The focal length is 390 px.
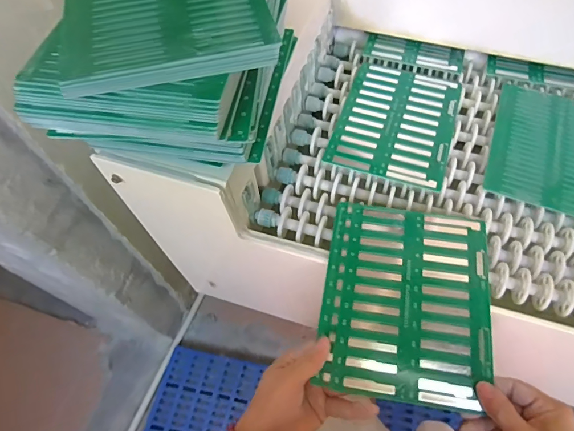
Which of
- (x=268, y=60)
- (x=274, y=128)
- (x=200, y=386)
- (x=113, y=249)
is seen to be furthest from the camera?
(x=200, y=386)

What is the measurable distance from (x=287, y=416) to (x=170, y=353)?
1127 millimetres

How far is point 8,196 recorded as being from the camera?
0.644 metres

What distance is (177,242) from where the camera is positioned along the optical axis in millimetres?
584

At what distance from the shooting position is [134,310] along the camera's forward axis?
3.639ft

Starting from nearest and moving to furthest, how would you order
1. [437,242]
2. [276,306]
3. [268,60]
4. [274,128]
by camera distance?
1. [268,60]
2. [437,242]
3. [274,128]
4. [276,306]

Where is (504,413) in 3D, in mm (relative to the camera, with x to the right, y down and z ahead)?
(197, 179, 338)

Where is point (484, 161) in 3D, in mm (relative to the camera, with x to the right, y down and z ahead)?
(270, -74, 510)

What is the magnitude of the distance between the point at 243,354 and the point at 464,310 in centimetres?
108.5

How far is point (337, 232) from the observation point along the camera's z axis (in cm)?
45.9

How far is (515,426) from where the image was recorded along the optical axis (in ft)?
1.075

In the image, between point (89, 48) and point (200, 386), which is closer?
point (89, 48)

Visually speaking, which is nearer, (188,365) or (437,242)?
(437,242)

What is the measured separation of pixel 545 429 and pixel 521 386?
0.127ft

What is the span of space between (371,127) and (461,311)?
0.274 metres

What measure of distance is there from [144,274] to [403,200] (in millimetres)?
823

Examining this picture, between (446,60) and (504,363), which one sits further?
(504,363)

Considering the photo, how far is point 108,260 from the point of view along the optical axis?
934 mm

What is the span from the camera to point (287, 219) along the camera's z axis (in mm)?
488

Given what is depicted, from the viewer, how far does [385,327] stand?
0.400 metres

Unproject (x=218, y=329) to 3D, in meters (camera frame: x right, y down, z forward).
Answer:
(-0.240, 0.402, 1.400)

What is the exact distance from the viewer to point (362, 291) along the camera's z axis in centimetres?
42.0

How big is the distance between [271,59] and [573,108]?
49.0 centimetres
